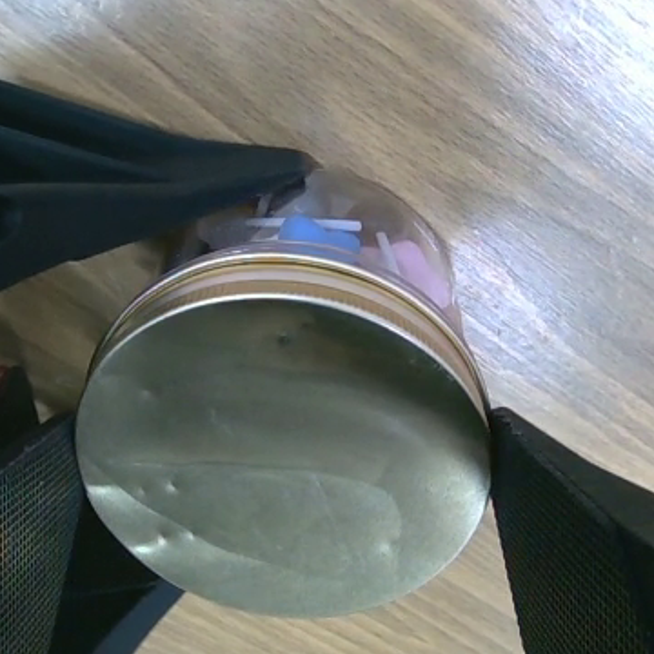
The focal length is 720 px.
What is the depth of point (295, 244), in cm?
13.5
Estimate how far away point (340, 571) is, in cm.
14.5
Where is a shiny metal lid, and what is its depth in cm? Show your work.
Location: (282, 435)
Edge pixels: (77, 436), (485, 436)
Size in the image = 485 - 77 = 408 px
Real size ≈ 7.7 cm
Depth = focal length * real size / size in the image = 720 * 7.7 / 408 = 13.6 cm
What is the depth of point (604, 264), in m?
0.18
